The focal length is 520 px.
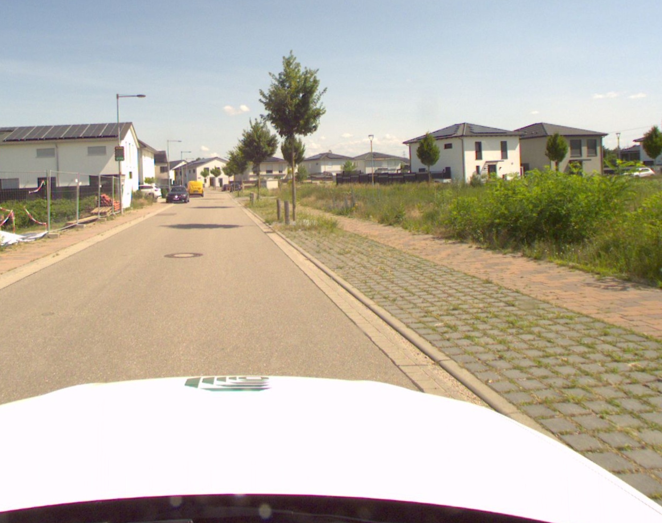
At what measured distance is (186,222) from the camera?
20.3 m

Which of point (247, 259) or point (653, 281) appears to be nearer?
point (653, 281)

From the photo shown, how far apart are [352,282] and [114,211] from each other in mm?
20206

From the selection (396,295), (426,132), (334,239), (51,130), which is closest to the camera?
(396,295)

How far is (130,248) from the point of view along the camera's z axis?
38.8 ft

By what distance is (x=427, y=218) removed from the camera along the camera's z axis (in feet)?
50.6

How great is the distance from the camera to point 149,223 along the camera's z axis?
19697 millimetres

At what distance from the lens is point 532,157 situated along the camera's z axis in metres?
77.8

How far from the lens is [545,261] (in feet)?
30.1

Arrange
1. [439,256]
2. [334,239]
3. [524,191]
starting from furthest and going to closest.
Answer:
[334,239]
[524,191]
[439,256]

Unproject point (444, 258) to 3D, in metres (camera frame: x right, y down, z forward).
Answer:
(1.89, -0.11, 9.90)

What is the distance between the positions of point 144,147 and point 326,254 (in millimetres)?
50066

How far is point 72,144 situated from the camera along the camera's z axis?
40.3 meters

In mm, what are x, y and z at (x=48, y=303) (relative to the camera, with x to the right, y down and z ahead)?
(-3659, 587, 6246)

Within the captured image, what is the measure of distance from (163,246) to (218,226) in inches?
237

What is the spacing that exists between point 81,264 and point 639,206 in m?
9.65

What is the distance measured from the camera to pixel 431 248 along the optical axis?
11191 mm

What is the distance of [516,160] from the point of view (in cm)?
7148

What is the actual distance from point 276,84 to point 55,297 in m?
13.1

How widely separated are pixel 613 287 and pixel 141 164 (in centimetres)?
5531

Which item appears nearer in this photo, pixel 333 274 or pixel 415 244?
pixel 333 274

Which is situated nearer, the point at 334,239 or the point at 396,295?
the point at 396,295

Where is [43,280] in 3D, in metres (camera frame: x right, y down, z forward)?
(-4.66, 0.37, 7.76)
